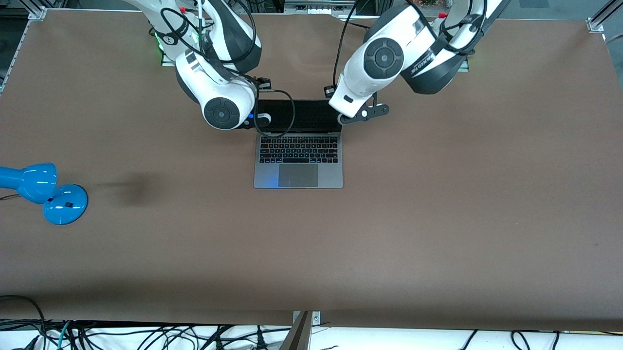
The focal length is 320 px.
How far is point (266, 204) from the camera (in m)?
1.073
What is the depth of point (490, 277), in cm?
100.1
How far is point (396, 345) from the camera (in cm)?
94.3
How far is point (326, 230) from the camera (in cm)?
104.6
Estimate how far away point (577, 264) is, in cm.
101.2
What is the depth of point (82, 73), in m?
1.240
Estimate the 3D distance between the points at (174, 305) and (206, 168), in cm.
44.8
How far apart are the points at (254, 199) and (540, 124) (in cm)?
107.8
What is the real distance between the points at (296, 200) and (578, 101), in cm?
113.3
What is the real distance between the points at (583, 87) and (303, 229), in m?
1.212
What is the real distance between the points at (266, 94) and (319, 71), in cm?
22.4
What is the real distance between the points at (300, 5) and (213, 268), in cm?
186.8
